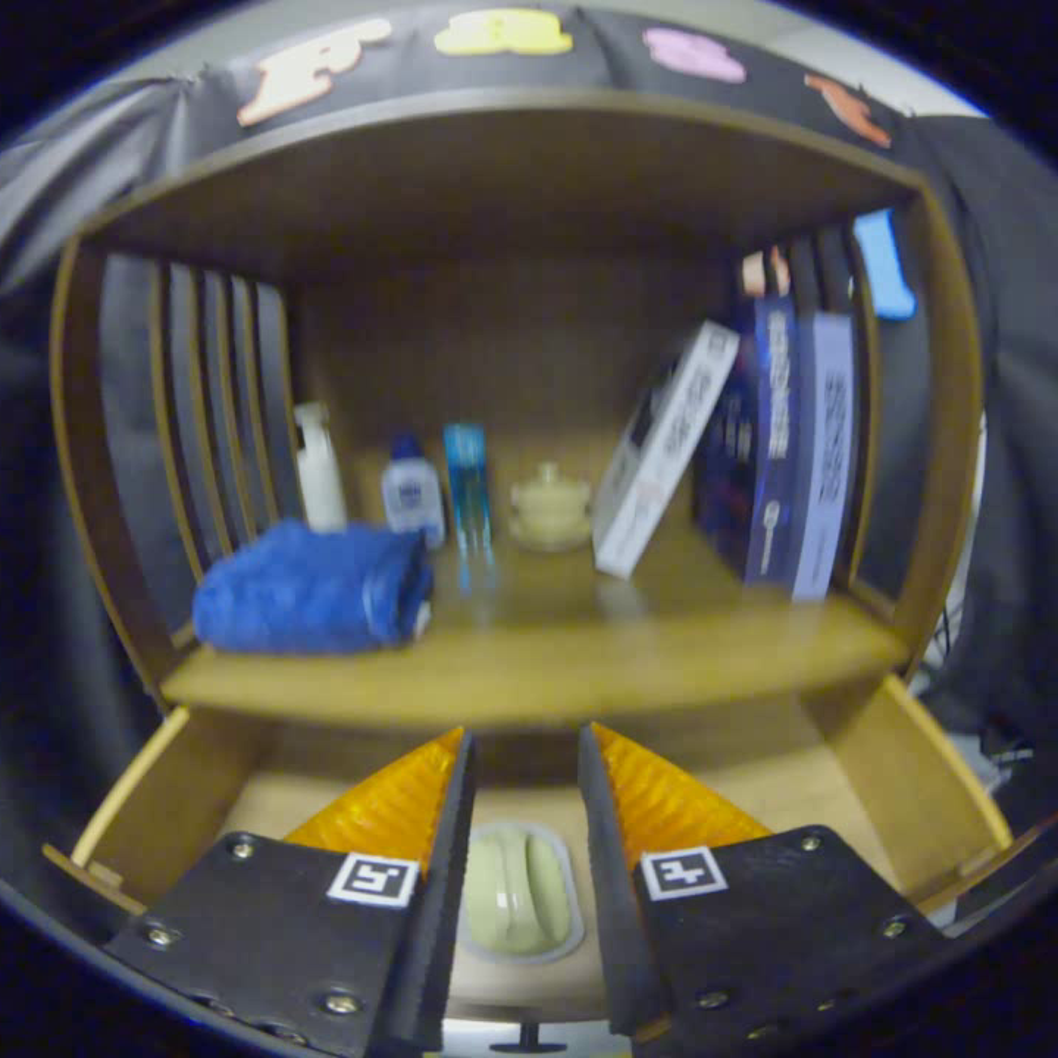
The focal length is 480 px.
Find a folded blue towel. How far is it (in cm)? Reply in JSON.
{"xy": [313, 589], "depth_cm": 29.3}
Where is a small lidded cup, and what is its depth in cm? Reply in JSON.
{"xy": [550, 507], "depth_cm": 45.9}
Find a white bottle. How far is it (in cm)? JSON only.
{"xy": [319, 470], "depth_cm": 45.2}
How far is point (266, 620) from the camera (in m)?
0.28
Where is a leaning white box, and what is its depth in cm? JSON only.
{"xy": [663, 448], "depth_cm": 37.4}
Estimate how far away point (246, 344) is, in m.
0.37
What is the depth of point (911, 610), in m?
0.25
